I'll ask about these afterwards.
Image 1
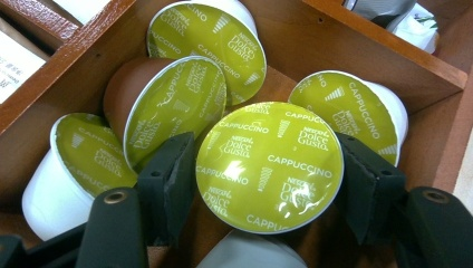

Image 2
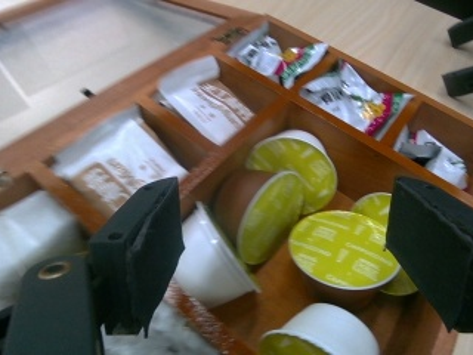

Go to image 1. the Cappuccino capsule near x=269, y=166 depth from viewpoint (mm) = 73
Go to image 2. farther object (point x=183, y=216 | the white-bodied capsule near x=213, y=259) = point x=183, y=216
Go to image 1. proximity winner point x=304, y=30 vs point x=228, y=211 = point x=228, y=211
